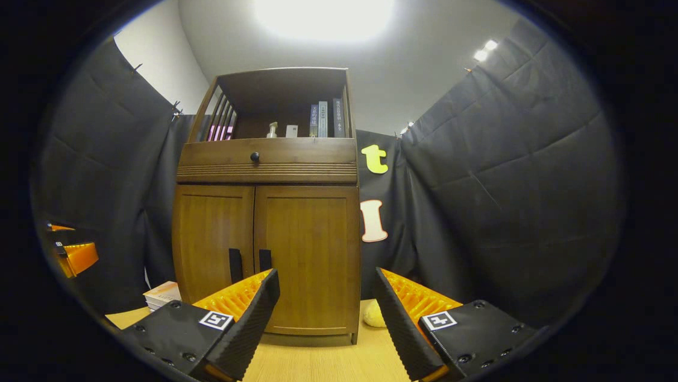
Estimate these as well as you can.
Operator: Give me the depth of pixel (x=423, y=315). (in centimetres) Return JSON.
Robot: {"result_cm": 7.7}
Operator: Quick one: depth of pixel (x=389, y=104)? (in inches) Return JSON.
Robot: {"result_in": 83.6}
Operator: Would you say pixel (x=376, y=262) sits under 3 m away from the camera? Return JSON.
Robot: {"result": true}
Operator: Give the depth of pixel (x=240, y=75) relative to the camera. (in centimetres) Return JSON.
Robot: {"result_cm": 60.5}
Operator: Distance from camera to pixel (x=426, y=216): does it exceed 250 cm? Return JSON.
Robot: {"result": false}
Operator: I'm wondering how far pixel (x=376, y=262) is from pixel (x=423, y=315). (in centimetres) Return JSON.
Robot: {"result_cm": 117.9}
